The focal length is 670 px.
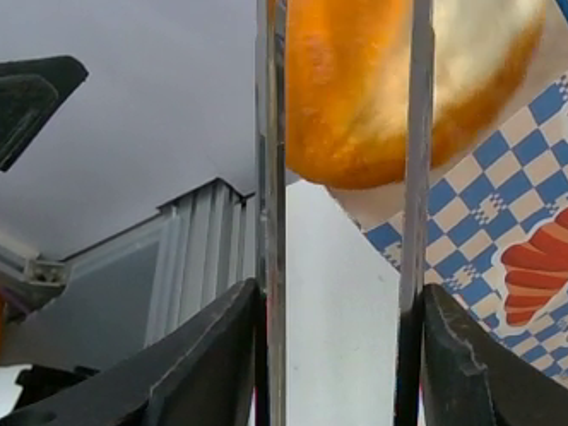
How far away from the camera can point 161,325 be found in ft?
2.364

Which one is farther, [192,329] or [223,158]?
[223,158]

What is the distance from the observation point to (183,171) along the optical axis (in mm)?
763

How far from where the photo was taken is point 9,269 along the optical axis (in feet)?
2.829

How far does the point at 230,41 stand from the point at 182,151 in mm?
160

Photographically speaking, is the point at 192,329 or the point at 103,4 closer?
the point at 192,329

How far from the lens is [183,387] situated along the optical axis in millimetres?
89

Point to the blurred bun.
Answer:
(385, 26)

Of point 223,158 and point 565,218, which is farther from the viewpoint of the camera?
point 223,158

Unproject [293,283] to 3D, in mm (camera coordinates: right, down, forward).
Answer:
(10, 66, 638)

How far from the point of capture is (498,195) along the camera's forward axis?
0.226 meters

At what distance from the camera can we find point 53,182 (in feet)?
2.560

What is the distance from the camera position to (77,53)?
2.087 feet

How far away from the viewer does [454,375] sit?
9.1 centimetres

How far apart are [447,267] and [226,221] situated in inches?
21.04

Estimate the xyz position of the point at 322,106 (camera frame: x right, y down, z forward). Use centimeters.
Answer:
(1.3, -3.6, 22.6)

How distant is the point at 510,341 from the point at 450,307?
177 millimetres

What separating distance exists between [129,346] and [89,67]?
0.955ft
